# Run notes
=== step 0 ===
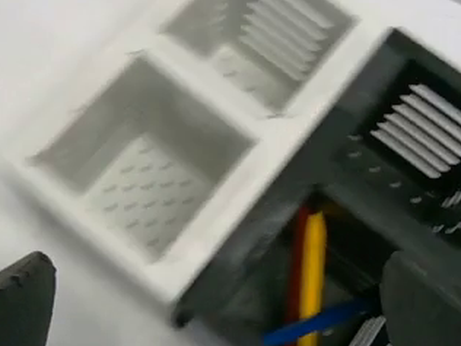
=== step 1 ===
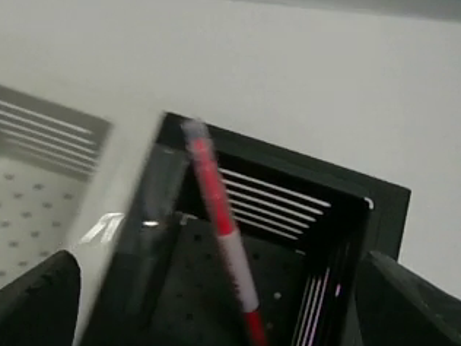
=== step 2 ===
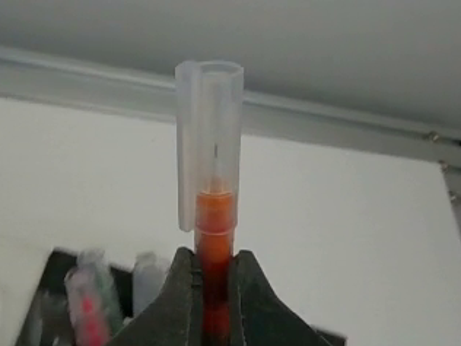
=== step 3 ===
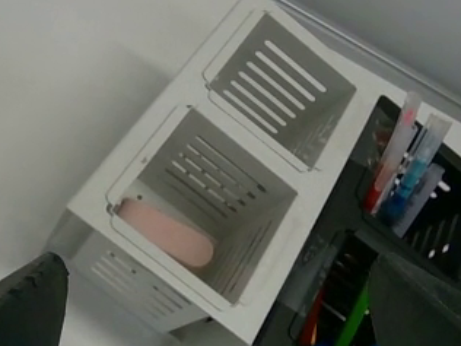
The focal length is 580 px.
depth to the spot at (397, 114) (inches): 14.4
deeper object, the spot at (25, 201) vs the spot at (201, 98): spot at (25, 201)
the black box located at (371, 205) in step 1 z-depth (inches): 9.1
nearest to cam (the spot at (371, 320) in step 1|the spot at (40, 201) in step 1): spot at (371, 320) in step 1
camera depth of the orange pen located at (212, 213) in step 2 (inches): 4.9
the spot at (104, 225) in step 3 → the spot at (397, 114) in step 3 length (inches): 8.1
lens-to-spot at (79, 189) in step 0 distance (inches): 13.7
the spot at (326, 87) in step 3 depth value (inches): 14.6
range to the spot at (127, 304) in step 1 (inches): 8.2
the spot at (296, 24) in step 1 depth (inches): 16.0
